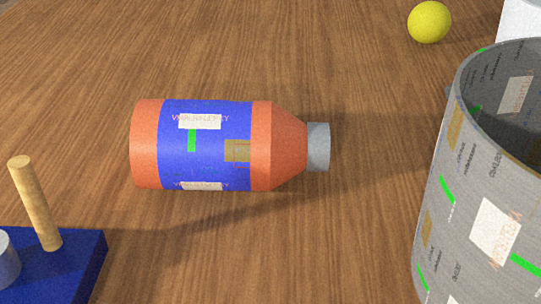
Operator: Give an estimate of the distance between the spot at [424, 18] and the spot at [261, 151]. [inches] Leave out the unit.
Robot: 10.2
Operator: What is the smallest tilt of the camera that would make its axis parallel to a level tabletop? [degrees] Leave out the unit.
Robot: 38
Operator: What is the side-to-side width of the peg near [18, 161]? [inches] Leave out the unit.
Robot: 0.4
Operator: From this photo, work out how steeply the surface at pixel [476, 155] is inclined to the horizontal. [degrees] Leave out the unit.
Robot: 89
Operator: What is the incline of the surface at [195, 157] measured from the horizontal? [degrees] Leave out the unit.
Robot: 67
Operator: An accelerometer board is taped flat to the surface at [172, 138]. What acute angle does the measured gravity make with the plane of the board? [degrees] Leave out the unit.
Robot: 44
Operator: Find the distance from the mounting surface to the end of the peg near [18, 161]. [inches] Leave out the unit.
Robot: 2.1
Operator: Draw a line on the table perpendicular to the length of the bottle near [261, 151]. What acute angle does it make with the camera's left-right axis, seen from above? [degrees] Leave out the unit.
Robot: 90
